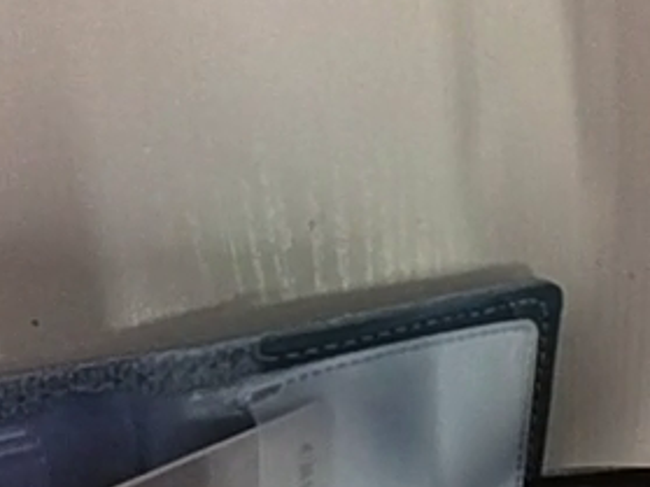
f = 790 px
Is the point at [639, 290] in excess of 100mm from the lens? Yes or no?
Yes
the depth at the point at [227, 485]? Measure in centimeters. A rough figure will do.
Around 10cm
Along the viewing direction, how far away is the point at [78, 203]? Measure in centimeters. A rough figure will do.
Around 9cm
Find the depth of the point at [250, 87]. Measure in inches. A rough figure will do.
Around 4in
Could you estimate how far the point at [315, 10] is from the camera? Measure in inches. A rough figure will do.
Around 4in
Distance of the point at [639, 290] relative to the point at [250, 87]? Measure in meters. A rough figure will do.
Around 0.10m
